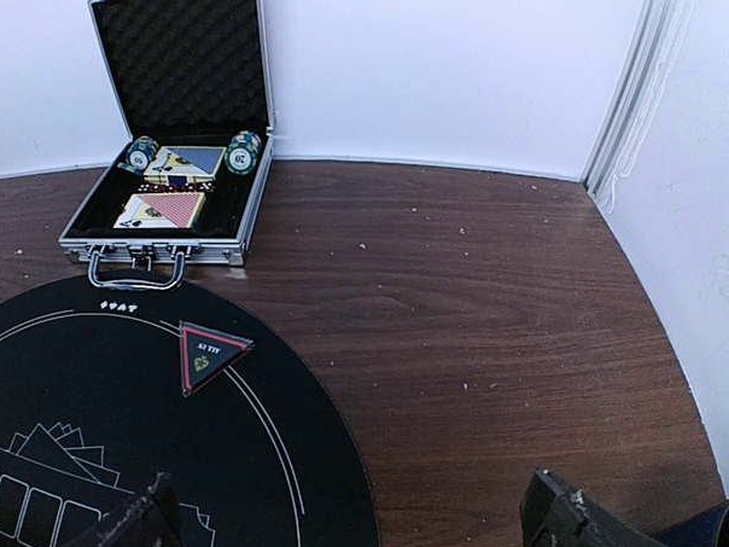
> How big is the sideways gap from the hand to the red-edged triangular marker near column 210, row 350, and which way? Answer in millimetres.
111 mm to the left.
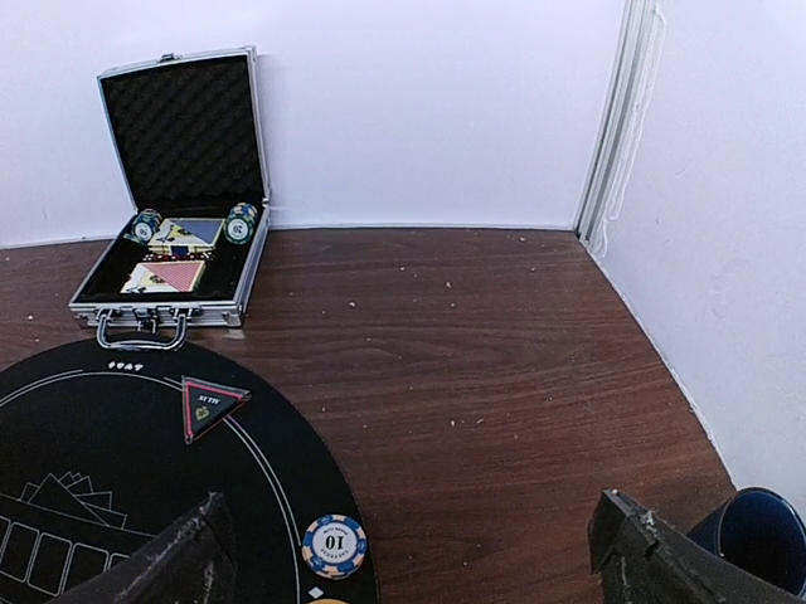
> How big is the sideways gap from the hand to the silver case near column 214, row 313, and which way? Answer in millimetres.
195 mm to the left.
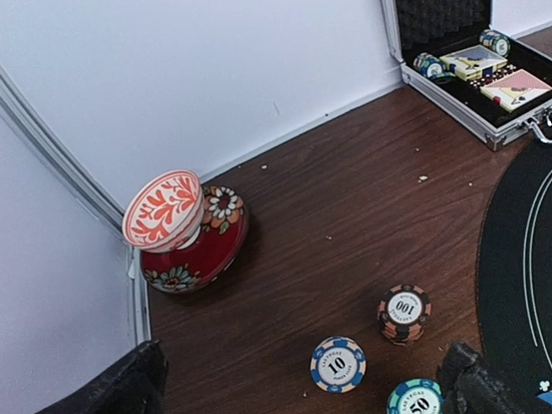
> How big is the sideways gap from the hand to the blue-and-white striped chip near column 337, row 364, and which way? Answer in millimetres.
26 mm to the right.
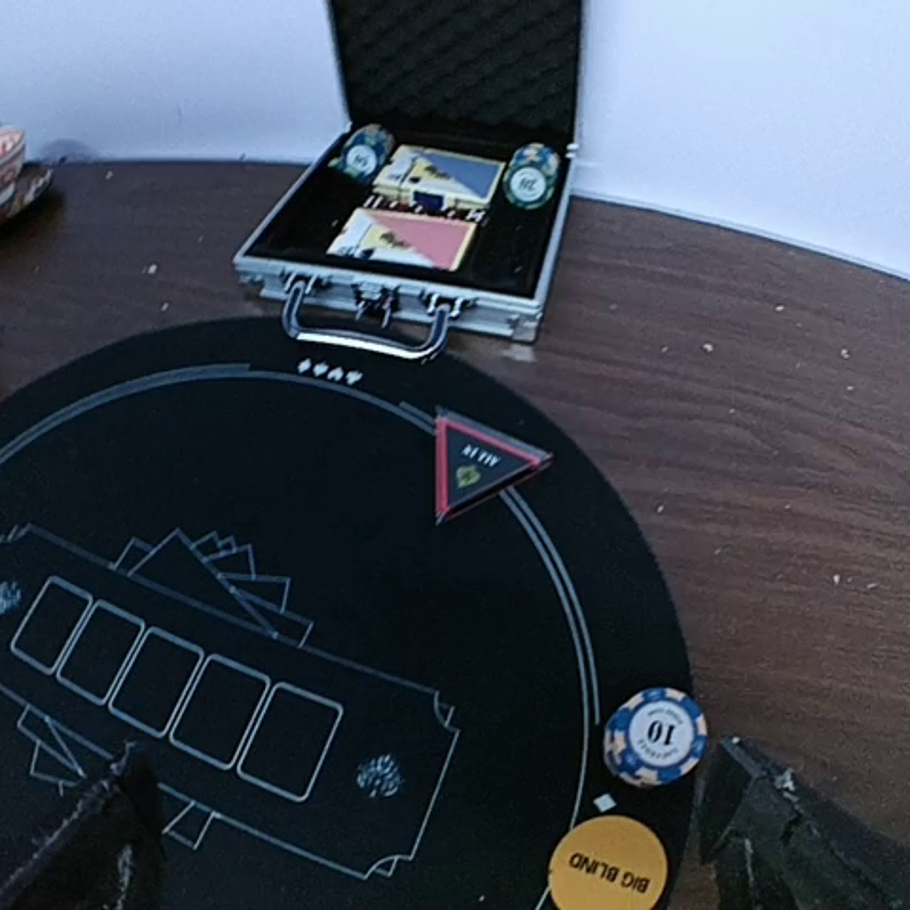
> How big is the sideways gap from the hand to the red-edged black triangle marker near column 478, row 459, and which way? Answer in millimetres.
25 mm to the right.
